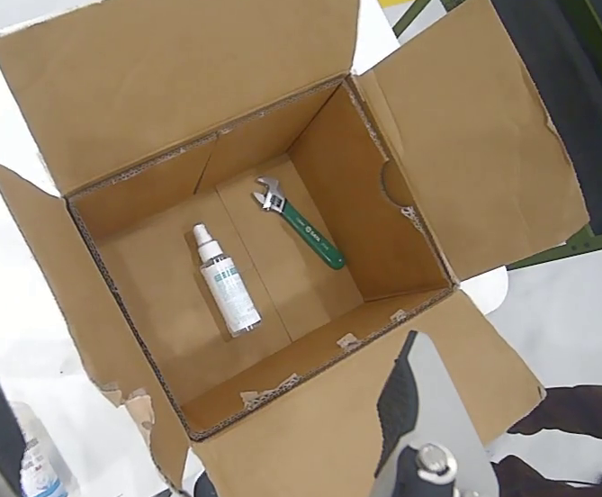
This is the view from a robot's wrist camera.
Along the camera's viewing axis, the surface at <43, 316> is 40 cm out.
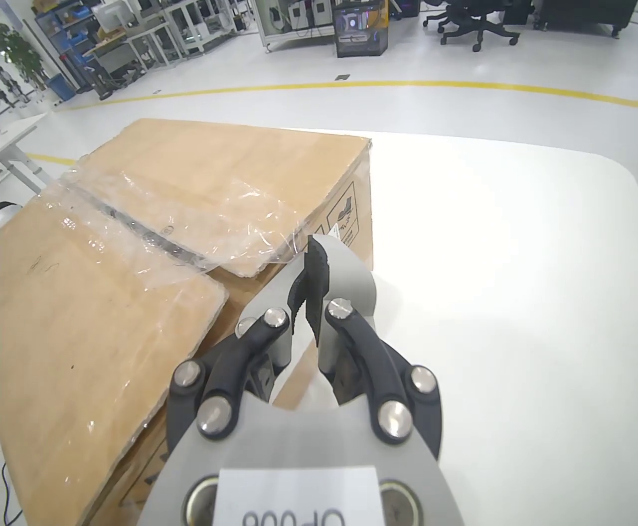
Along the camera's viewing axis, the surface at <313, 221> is 14 cm out.
